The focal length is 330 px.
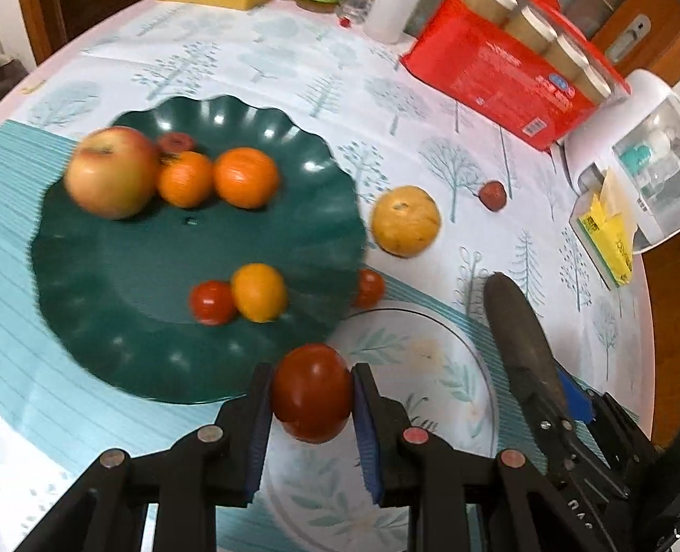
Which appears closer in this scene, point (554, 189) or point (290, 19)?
point (290, 19)

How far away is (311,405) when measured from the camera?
0.099m

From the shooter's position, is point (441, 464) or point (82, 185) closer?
point (441, 464)

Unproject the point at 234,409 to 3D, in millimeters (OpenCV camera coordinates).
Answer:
(-30, 38, 84)

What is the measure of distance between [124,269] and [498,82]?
483mm

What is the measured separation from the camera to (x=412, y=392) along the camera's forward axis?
228 millimetres

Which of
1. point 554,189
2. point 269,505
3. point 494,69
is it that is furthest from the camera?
point 554,189

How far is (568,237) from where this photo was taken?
388 mm

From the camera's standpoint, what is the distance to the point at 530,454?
0.243m

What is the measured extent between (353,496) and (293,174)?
0.245 metres

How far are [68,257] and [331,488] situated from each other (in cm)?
24.0

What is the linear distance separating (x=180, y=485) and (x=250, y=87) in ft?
1.130

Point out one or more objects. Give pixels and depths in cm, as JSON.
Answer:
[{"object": "dark green scalloped plate", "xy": [108, 304], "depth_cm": 17.2}, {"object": "small tomato", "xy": [212, 302], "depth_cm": 17.8}, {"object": "red tomato", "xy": [312, 392], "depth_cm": 10.1}, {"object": "apple", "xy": [113, 172], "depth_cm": 15.4}]

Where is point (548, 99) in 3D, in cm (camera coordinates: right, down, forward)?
(30.5, -25.4, 34.8)

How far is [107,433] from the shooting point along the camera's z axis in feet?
0.488

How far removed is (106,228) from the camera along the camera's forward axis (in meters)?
0.189

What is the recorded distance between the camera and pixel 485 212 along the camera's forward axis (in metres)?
0.330

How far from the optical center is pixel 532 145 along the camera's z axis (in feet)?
1.458
